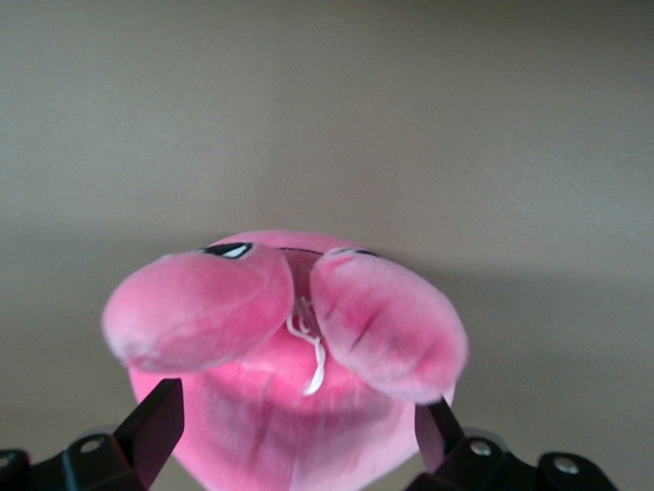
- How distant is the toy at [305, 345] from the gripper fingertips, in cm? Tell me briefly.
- Straight-line range from the fingertips to the toy at [305, 345]: 3.2 cm.
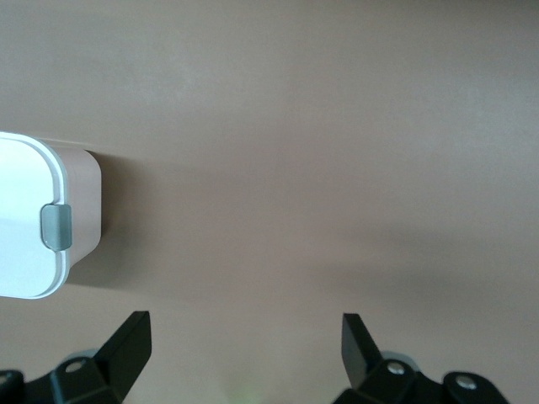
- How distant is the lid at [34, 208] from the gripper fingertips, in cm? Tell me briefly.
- Straight-line range from the fingertips to the lid at [34, 208]: 41.9 cm.
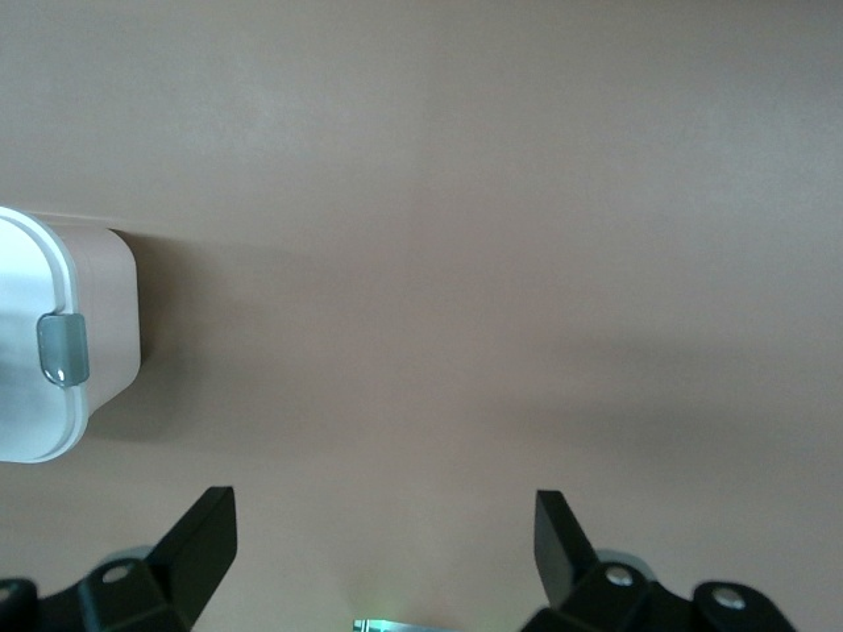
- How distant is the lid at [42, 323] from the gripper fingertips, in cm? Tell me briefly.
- Straight-line range from the fingertips to the lid at [42, 323]: 42.3 cm.
